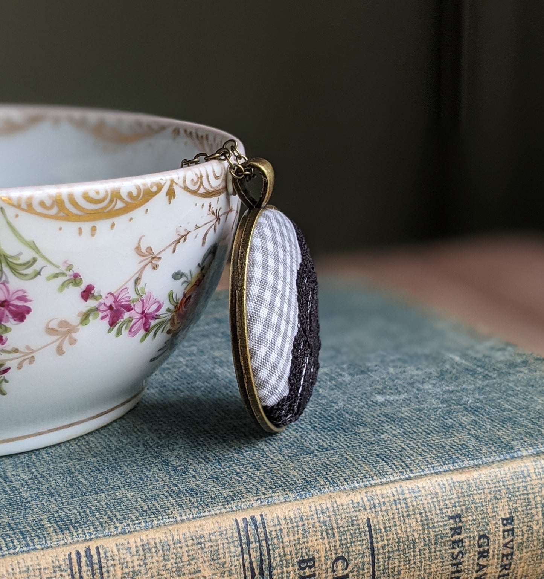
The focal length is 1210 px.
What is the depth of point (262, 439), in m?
0.240
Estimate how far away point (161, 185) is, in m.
0.215
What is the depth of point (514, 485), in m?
0.229
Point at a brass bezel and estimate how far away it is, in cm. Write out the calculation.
Position in the image: (242, 318)
Endpoints: (244, 213), (263, 429)
Size in pixels = √((263 - 244)² + (429 - 213)²) = 217 px
True size ≈ 4.0 cm
Distance = focal length × true size / size in pixels = 1210 × 4.0 / 217 = 22.3 cm
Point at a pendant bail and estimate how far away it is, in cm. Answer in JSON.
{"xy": [265, 183], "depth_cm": 23.2}
